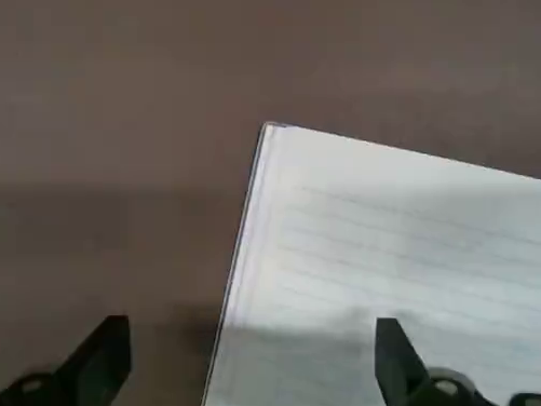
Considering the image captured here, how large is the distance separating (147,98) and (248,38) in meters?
0.048

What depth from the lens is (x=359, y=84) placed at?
165 millimetres

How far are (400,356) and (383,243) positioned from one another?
0.058 meters

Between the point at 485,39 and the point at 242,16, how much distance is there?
0.318 ft

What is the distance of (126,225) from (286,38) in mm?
100

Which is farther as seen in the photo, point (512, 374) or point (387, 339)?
point (512, 374)

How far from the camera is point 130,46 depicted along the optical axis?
0.167 metres

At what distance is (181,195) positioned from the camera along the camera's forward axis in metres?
0.172

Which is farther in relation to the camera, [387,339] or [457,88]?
[457,88]

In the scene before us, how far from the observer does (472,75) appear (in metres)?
0.162

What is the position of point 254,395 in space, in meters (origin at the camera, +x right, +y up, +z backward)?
(-0.007, -0.078, -0.173)

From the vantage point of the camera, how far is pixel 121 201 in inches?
6.80

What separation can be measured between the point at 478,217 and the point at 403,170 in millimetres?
35

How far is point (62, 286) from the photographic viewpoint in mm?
176

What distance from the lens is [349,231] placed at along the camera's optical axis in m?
0.165

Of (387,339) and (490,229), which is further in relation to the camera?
(490,229)

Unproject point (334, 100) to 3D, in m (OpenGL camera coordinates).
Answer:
(0.025, 0.041, -0.166)

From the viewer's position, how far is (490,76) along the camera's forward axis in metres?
0.162

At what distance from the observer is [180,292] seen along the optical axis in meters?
0.175

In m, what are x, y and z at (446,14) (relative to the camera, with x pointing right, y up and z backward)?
(0.070, 0.075, -0.161)

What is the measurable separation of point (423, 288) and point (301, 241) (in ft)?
0.169
